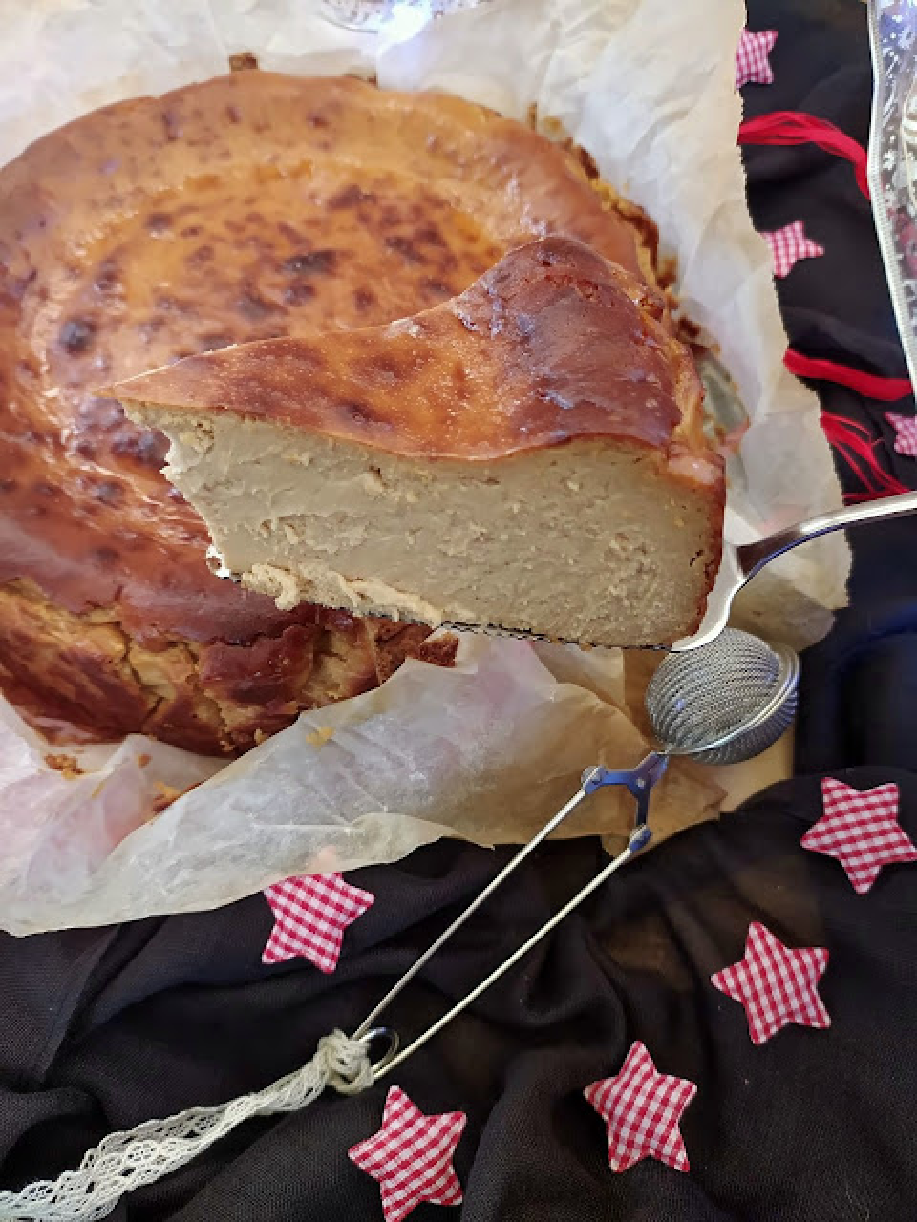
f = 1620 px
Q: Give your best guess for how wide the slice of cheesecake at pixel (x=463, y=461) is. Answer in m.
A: approximately 0.067m
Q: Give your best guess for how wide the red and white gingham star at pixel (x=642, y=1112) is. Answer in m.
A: approximately 0.025m
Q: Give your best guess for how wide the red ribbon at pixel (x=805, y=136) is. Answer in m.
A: approximately 0.009m
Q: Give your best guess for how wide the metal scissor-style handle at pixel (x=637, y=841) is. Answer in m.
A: approximately 0.017m
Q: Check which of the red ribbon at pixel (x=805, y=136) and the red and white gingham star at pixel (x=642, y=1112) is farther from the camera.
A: the red ribbon
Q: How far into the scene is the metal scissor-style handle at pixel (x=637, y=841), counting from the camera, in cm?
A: approximately 37.0cm
